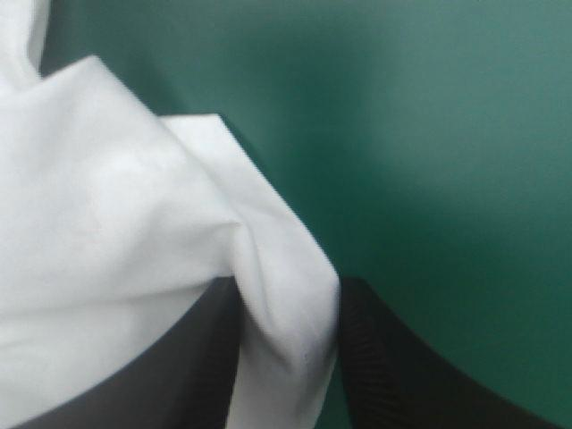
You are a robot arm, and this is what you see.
Query: Distance from camera to pixel x=376, y=356: does it exceed 20 centimetres? Answer yes or no.
Result: No.
Query: the depth at the T-shirt located at x=107, y=223 (cm)? Just the number.
Result: 11.1
Query: What's the range from the camera to pixel x=343, y=239 (cm)? Just the number.
Result: 11.8
Query: Find the distance between pixel x=374, y=23 and the camera. Give it in cm. Just the number.
Result: 10.2
Query: Please tell me the depth of pixel x=508, y=205 as seen from the camera. Give it in cm. Just the number.
Result: 11.3
Query: Estimate the distance that separates pixel x=376, y=356 and the T-shirt located at x=107, y=223. Give it in cm. Just the number.
Result: 7.1
